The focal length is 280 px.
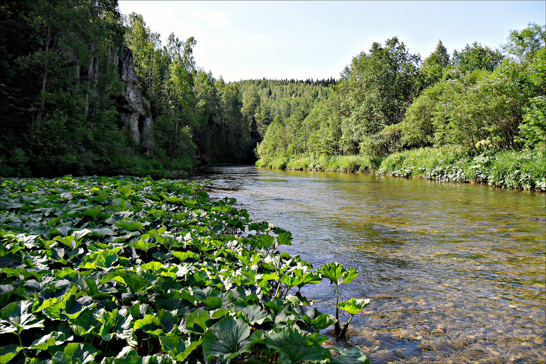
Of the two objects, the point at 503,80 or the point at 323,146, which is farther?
the point at 323,146

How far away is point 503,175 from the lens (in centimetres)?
1461

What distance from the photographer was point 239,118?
68.4 metres

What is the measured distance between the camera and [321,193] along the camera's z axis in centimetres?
1342

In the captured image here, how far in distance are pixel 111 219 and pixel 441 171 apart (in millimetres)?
21480

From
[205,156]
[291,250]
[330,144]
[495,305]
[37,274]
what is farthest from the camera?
[205,156]

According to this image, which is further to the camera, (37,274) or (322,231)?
(322,231)

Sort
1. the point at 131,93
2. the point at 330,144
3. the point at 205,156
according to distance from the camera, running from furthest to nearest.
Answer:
the point at 205,156 > the point at 330,144 > the point at 131,93

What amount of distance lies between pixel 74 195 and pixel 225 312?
5.55 m

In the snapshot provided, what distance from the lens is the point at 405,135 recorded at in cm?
2922

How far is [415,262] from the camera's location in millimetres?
4473

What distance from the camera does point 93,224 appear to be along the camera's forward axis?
398 centimetres

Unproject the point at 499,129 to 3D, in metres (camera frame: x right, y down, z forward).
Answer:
(14.30, -3.29, 17.94)

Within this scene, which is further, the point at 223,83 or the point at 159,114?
the point at 223,83

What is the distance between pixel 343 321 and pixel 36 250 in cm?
318

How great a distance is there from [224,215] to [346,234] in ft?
8.82

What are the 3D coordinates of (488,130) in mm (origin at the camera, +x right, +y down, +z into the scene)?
(13493, -3234, 17781)

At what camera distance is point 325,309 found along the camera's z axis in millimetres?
3035

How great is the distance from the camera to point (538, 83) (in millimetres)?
14531

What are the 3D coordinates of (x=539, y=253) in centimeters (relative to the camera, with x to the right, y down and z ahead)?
(452, 121, 481)

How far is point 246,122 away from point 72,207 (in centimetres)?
6915

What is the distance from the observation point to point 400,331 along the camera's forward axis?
8.75 ft

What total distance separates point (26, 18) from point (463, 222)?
63.6ft
